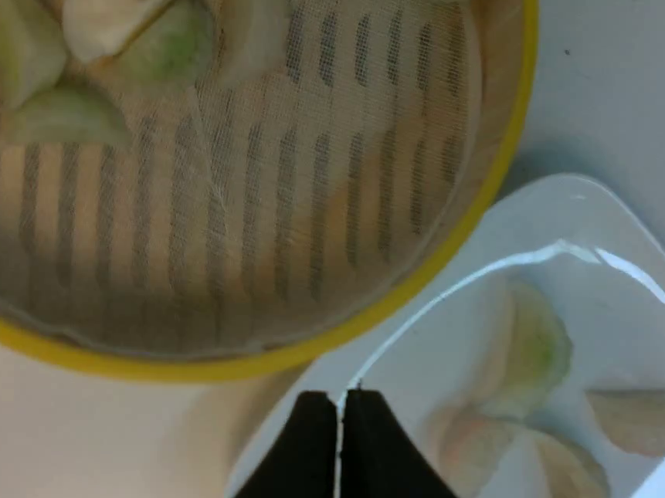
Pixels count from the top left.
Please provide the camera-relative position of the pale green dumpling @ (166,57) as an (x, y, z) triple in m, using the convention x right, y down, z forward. (-0.060, -0.079, 0.263)
